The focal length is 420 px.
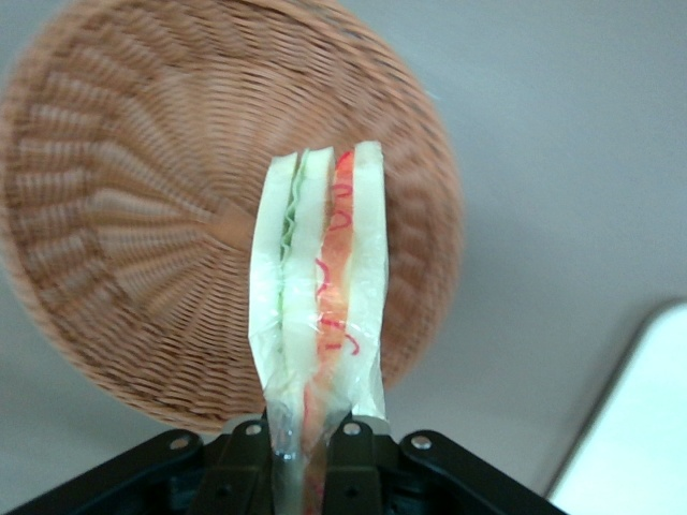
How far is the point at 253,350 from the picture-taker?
0.14 m

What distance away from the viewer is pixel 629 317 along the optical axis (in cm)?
31.4

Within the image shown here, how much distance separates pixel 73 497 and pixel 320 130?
0.763ft

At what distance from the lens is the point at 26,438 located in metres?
0.38

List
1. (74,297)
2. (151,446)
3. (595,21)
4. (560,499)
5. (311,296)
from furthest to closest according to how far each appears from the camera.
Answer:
(560,499)
(74,297)
(595,21)
(311,296)
(151,446)

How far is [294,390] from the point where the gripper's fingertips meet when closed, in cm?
3.9

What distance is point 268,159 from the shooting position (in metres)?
0.28

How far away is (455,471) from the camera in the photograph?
0.10 meters

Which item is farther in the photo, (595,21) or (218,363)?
(218,363)

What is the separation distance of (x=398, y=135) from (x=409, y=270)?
86 millimetres

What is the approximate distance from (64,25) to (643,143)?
14.08 inches

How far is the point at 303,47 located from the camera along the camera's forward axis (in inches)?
9.33

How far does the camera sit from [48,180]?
0.891 ft

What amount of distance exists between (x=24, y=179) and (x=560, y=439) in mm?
443

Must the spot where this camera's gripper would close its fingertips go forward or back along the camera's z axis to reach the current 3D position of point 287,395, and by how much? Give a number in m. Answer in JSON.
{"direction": "back", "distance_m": 0.037}

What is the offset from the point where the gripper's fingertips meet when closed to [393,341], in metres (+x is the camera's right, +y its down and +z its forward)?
(0.043, 0.000, 0.112)

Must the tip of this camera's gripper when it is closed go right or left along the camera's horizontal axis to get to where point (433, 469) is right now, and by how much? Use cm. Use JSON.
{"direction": "right", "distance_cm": 3.3}

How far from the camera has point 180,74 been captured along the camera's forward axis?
0.876ft

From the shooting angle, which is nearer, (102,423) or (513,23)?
(513,23)

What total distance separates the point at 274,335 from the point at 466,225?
20.5 cm

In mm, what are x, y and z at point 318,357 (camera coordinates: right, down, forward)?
(-9, 29, 129)

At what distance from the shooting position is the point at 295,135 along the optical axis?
27.4 cm

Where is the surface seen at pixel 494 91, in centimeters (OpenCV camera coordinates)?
(9.7, -11.3, 27.2)

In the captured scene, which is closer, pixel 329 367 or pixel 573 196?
pixel 329 367

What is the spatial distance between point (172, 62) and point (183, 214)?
9.9 centimetres

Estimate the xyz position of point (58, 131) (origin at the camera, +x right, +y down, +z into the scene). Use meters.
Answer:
(-0.182, -0.083, 0.261)

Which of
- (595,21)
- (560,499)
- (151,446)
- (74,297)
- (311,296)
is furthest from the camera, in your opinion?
(560,499)
